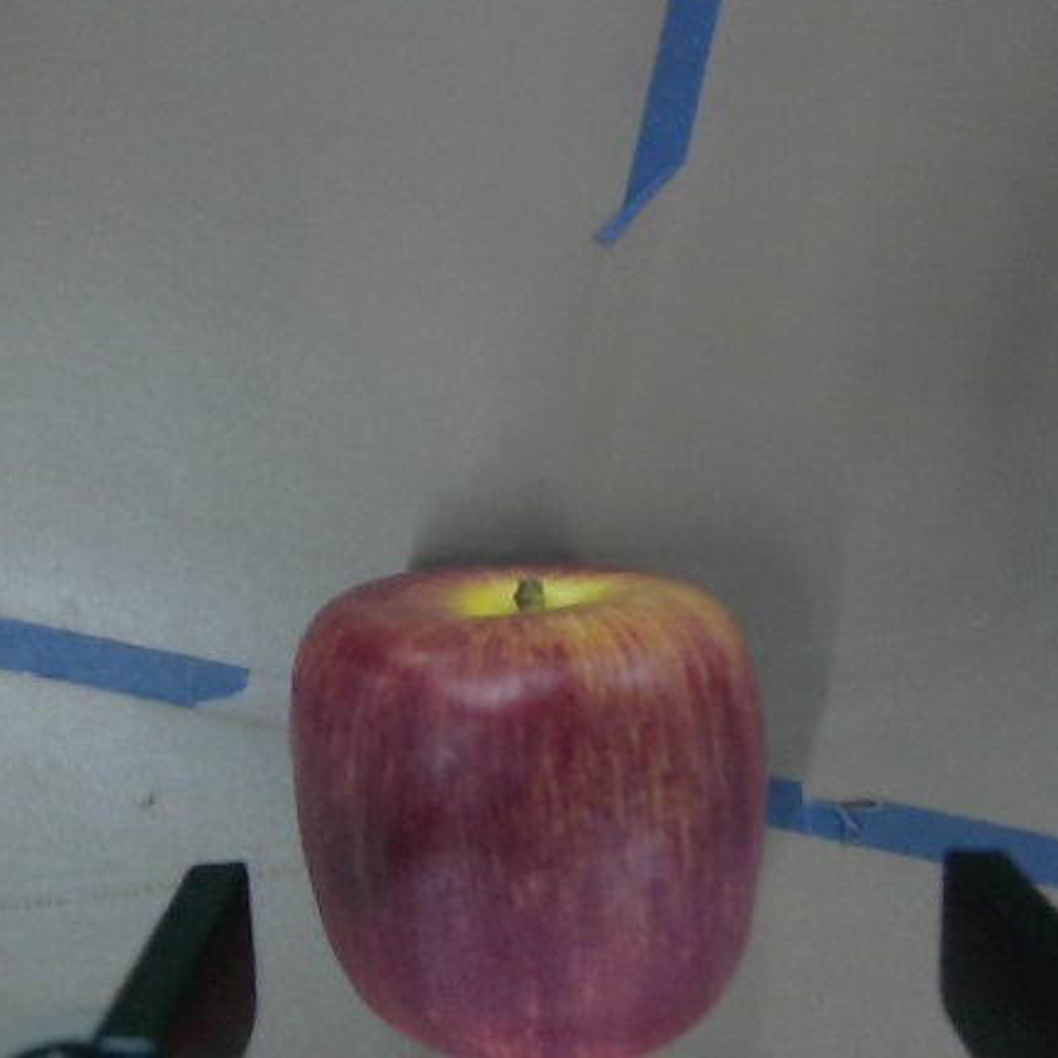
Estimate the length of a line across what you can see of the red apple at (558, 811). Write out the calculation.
Physical size ≈ 6.8 cm
Endpoints: (298, 811), (764, 811)
Size in pixels = 764 - 298 = 466 px
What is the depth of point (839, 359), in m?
0.217
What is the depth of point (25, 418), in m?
0.217
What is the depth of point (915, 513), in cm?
21.9
